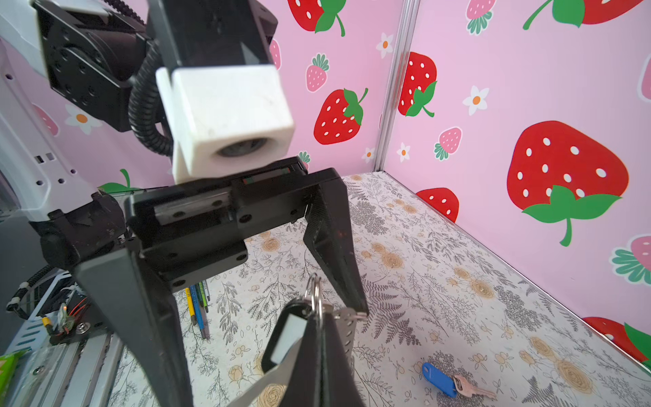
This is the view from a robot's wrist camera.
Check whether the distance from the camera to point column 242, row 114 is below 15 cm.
yes
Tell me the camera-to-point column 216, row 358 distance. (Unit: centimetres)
~31.9 cm
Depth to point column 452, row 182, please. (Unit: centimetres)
~64.7 cm
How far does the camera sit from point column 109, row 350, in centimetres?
~31.5 cm
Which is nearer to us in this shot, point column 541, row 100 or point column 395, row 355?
point column 395, row 355
